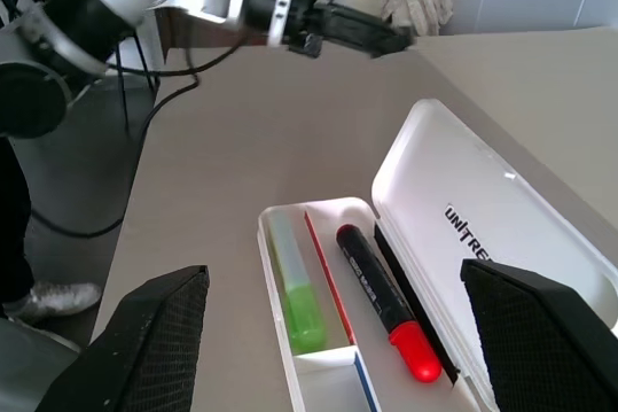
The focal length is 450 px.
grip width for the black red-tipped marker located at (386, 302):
1.7 cm
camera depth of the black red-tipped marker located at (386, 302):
27.7 cm
